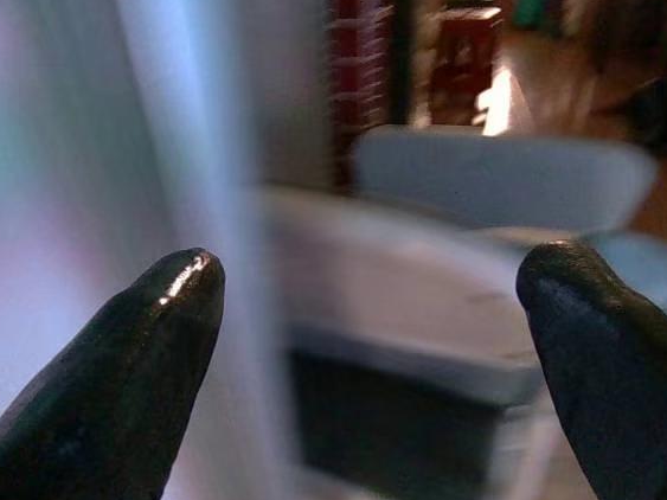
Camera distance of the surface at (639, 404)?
6.5 cm
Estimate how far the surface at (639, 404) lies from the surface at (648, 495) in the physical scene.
1.2 cm
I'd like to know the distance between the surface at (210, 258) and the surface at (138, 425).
3.7 cm
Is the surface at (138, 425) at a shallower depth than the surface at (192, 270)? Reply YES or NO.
YES
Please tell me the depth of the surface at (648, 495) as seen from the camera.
6.3 cm
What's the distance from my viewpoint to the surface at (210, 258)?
9.5 cm
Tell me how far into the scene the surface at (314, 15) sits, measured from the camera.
86.1 cm
